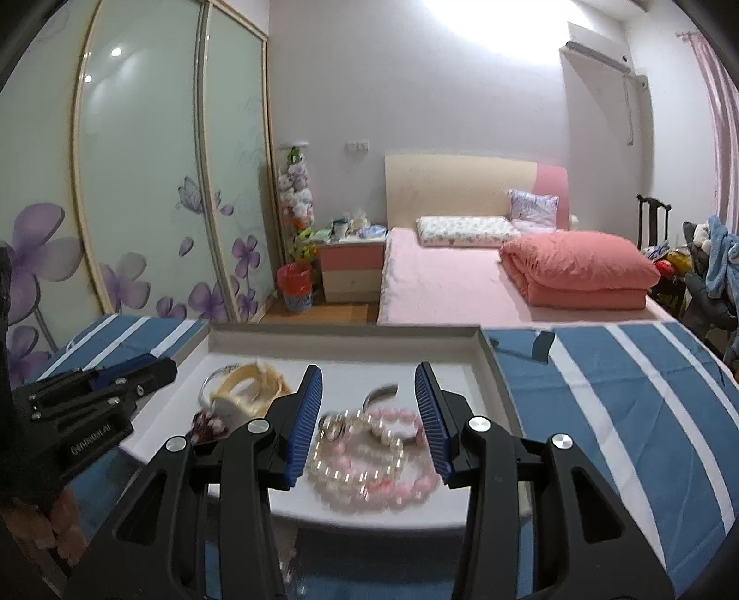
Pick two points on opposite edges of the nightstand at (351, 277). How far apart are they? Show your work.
Actual span ~ 44.2 cm
Edges: (351, 238), (352, 302)
Span in the image = sqrt((352 - 351)**2 + (302 - 238)**2) = 64 px
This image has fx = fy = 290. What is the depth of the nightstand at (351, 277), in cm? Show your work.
Depth = focal length * actual span / span in the image = 290 * 44.2 / 64 = 200.3 cm
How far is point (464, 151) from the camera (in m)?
1.761
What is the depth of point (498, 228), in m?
1.615
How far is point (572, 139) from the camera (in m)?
1.549
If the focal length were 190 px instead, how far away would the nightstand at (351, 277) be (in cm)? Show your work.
Depth = focal length * actual span / span in the image = 190 * 44.2 / 64 = 131.2 cm
